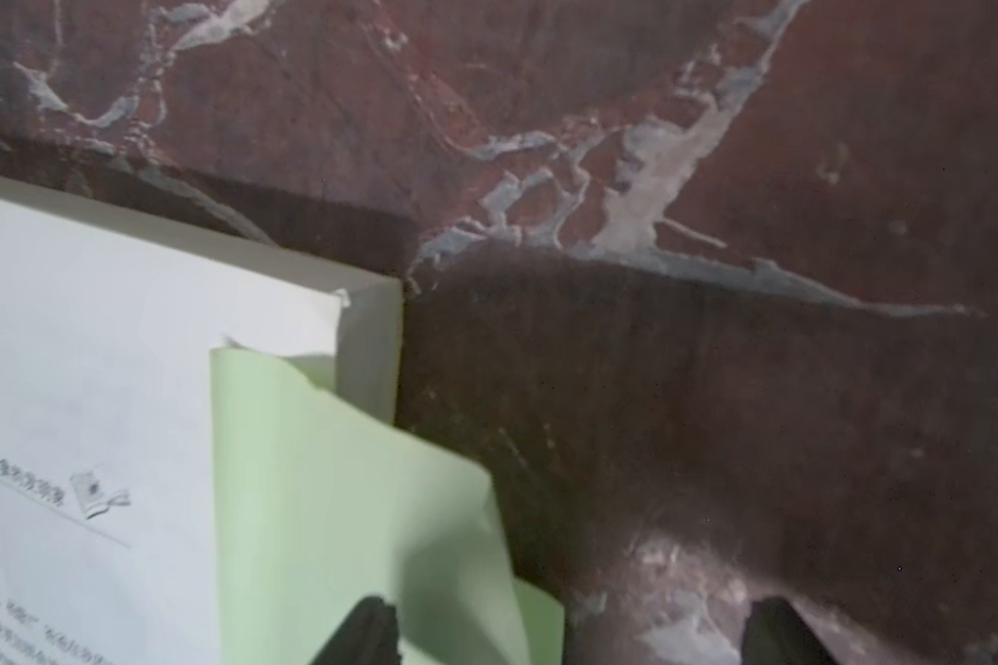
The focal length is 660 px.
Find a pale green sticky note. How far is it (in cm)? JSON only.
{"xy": [358, 511], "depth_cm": 10.9}
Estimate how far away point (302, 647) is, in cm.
12.2
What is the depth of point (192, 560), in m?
0.135
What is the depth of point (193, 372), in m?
0.128
